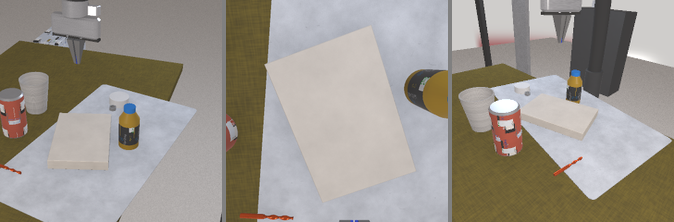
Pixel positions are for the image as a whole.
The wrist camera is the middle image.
The camera's distance to the spot at [405, 159] comes out to 315 mm.
The actual distance between the box at [343, 114] and the bottle at [444, 92] is close to 129 mm.
Of the bottle at [444, 92] and the box at [343, 114], the shallower in depth is the bottle.
The range from the camera to the spot at [429, 65] is 314 mm.
From the viewpoint of this photo, the spot at [313, 15] is 299 mm away.
The depth of the spot at [337, 212] is 360 mm.
The distance separating the spot at [268, 137] and the spot at [337, 212] is roughly 166 mm.
